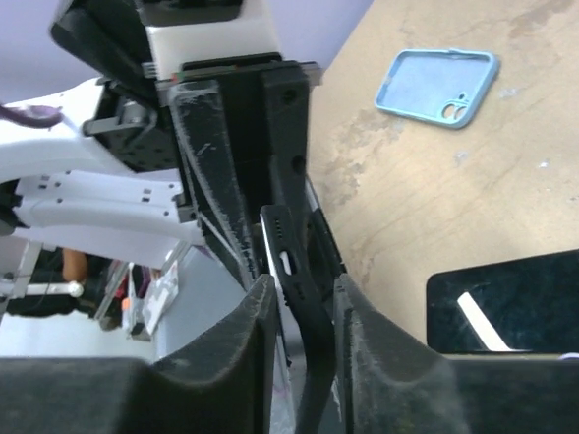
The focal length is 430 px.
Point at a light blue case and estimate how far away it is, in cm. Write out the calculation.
Position in the image: (436, 82)
Edges: (427, 121), (445, 50)
Span in the image = √((445 − 427)² + (121 − 50)²) = 73 px
Physical span ≈ 8.0 cm
Distance from the camera = focal length × physical span / span in the image = 430 × 8.0 / 73 = 47.1 cm
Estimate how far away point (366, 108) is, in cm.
55.5
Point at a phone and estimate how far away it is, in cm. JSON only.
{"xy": [530, 304], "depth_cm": 31.1}
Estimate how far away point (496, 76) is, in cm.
39.9
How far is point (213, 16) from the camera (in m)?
0.184
